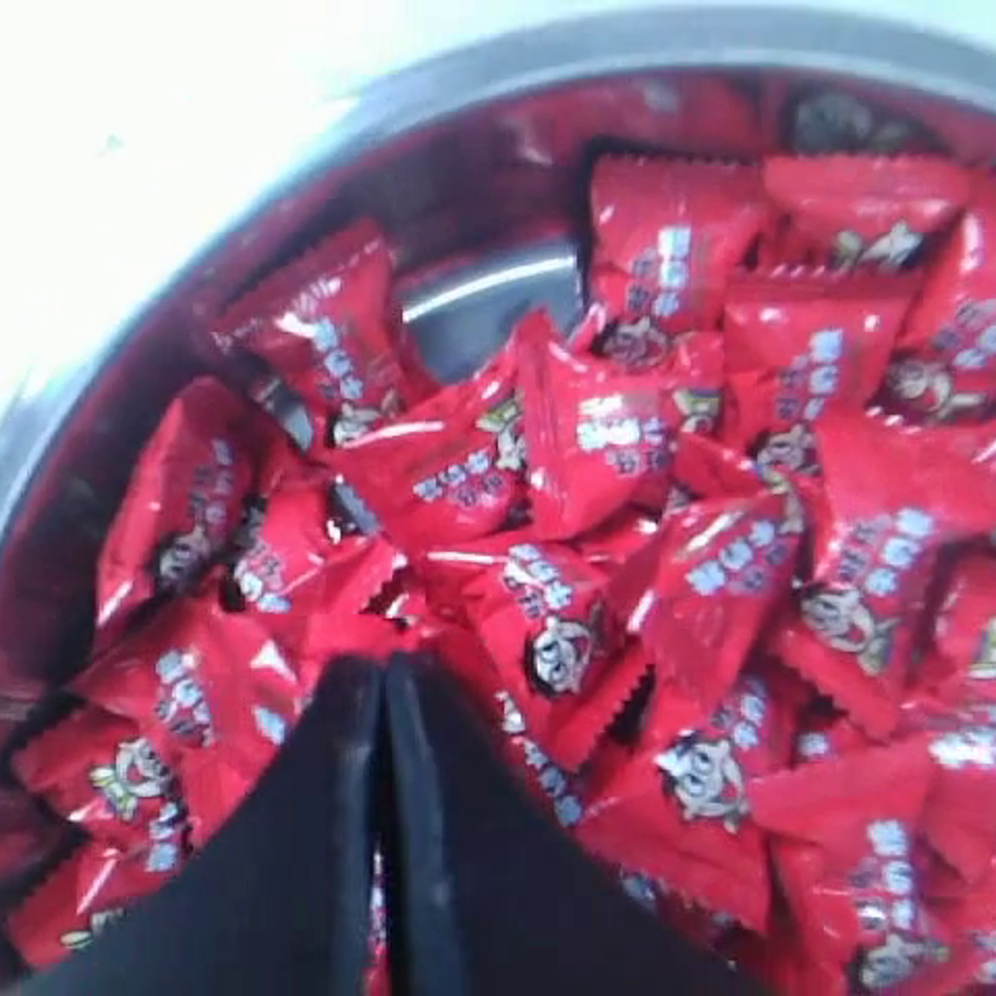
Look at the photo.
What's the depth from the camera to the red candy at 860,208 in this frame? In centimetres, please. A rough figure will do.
15 centimetres.
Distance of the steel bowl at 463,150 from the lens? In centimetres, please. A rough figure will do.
15 centimetres.
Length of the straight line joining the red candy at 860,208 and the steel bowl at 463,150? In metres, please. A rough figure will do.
0.06 metres.
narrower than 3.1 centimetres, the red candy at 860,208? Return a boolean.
True
